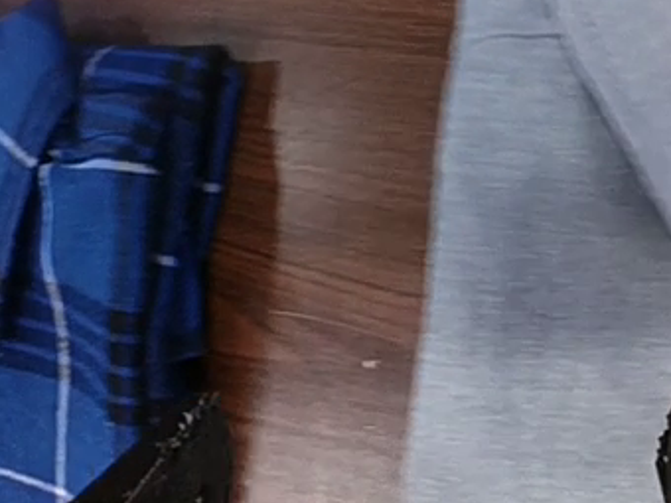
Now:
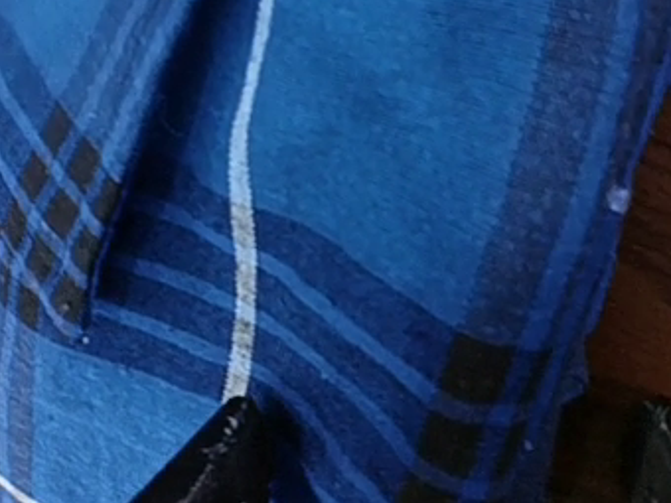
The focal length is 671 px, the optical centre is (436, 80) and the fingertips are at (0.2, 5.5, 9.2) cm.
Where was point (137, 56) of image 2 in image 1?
[6, 229]
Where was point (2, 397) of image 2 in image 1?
out of view
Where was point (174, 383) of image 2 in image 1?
[41, 374]
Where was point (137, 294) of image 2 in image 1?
[20, 334]
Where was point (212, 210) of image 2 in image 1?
[42, 288]
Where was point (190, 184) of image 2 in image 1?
[33, 279]
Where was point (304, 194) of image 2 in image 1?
[69, 273]
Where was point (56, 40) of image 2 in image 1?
out of view
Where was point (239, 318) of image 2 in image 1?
[60, 336]
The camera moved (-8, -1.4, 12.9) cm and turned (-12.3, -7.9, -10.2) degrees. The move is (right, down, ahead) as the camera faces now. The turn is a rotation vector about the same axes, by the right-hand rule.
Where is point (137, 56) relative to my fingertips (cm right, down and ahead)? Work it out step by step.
In image 1: (6, 229)
Lens distortion: too large to triangulate
Depth ≈ 8.2 cm
Right of the camera ≈ -3.9 cm
Down from the camera ≈ -0.3 cm
Offset = (right, down, depth) − fingertips = (-3.9, -0.3, 8.2) − (0.2, 5.5, 9.2) = (-4.1, -5.8, -1.0) cm
Between the fingers? no
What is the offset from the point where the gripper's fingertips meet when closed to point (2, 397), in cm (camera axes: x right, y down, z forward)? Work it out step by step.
In image 1: out of view, so can't triangulate
Depth ≈ 9.8 cm
Right of the camera ≈ -8.1 cm
Down from the camera ≈ 6.0 cm
Offset = (right, down, depth) − fingertips = (-8.1, 6.0, 9.8) − (0.2, 5.5, 9.2) = (-8.3, 0.5, 0.6) cm
Between the fingers? no
